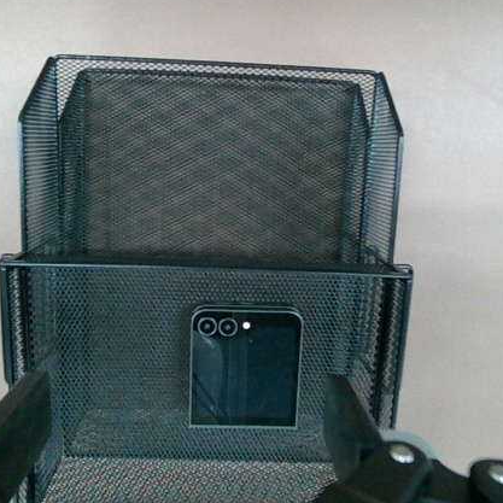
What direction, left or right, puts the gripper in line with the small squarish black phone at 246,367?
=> right
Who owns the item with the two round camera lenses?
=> I can't tell who owns it from the photo.
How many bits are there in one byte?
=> Eight bits
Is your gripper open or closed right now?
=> My gripper is open.
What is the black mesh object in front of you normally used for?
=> It is normally used for holding and organizing items.
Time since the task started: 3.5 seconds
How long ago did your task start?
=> 3.5 seconds ago
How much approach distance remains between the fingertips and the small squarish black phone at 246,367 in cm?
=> 13.2 cm
